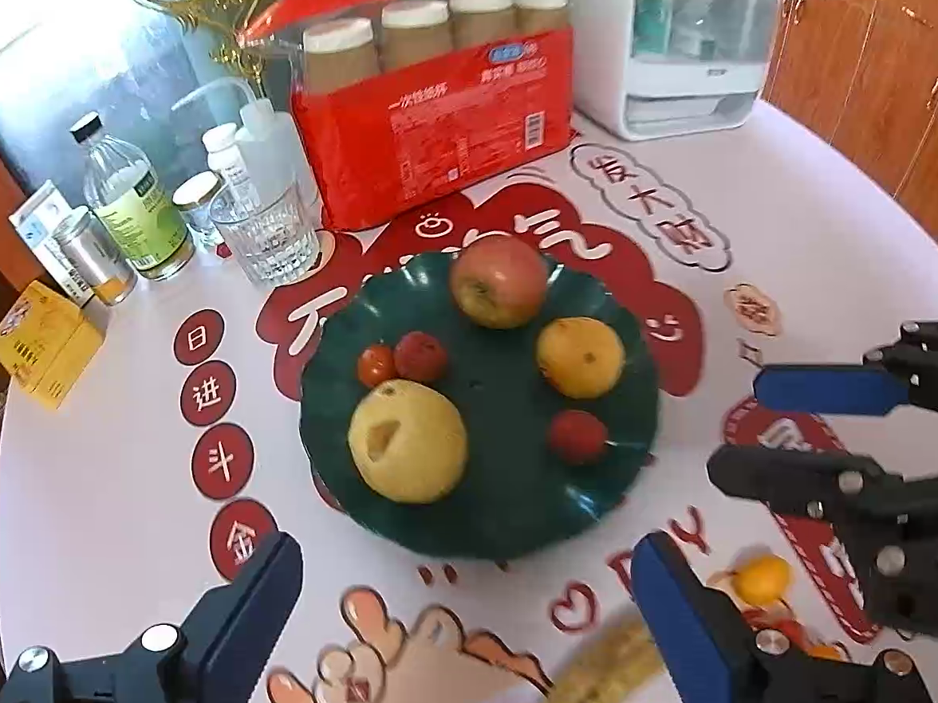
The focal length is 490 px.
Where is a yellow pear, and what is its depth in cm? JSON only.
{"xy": [407, 441], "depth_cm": 26.2}
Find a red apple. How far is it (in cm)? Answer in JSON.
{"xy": [500, 281], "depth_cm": 31.7}
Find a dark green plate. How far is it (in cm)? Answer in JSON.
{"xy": [504, 500], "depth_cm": 29.5}
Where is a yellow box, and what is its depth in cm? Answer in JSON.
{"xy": [44, 345], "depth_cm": 35.8}
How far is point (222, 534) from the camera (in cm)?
30.5
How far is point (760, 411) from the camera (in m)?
0.314
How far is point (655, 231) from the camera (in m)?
0.408
